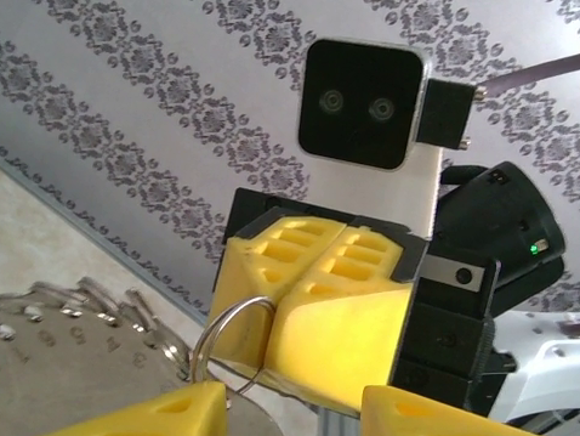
[INFO] the spot at (153, 123) depth from viewpoint: 65.2 centimetres.
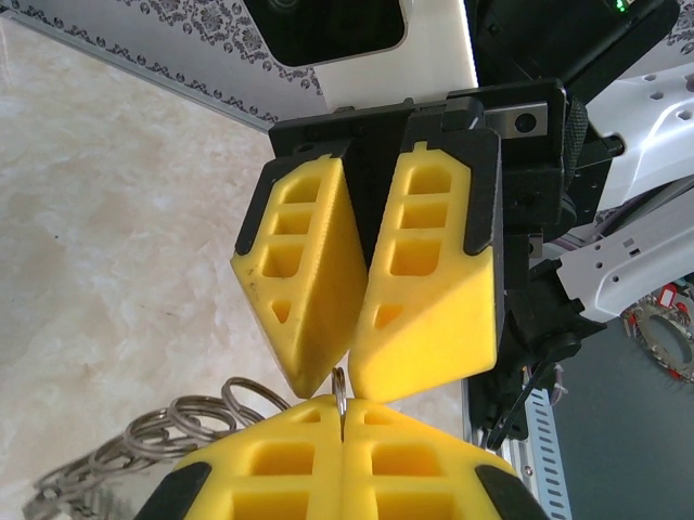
[INFO] the spot at (356, 298) depth from viewpoint: 13.0 centimetres.
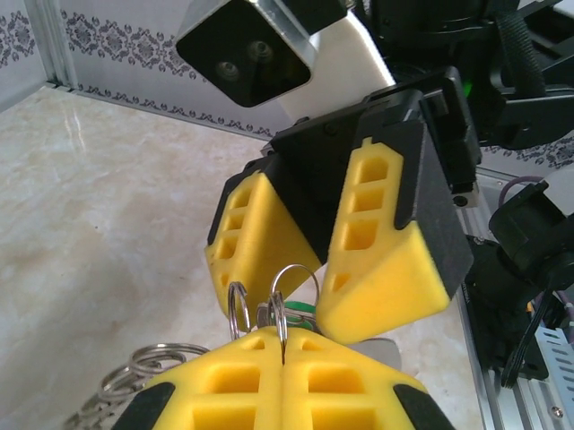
[INFO] the spot at (53, 230) depth from viewpoint: 40.3 centimetres.
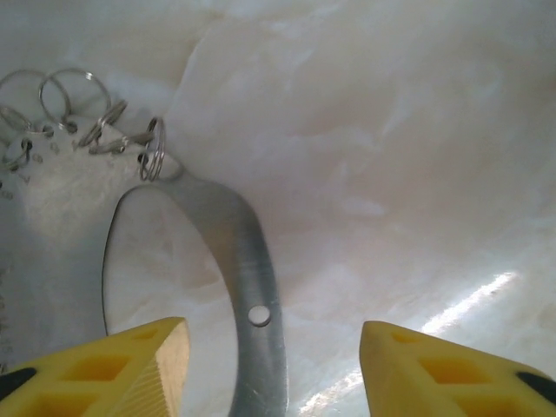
[INFO] the spot at (469, 82) depth from viewpoint: 12.5 centimetres.
